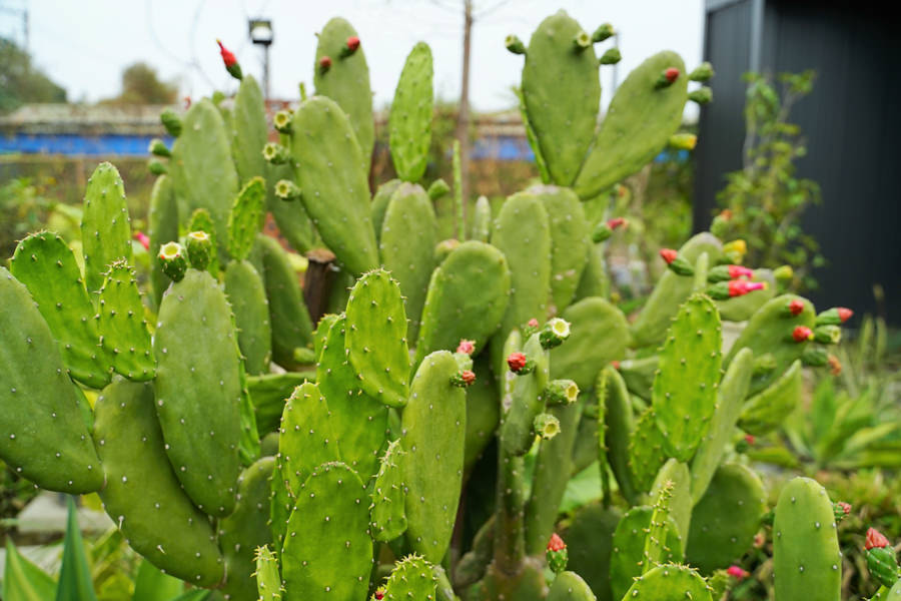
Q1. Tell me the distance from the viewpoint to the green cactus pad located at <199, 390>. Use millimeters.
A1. 1097 millimetres.

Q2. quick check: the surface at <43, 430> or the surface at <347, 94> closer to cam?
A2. The surface at <43, 430>.

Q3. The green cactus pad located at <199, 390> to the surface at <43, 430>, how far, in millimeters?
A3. 148 millimetres.

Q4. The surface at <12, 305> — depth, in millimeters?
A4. 1051 millimetres.

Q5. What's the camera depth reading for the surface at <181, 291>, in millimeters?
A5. 1096 millimetres.

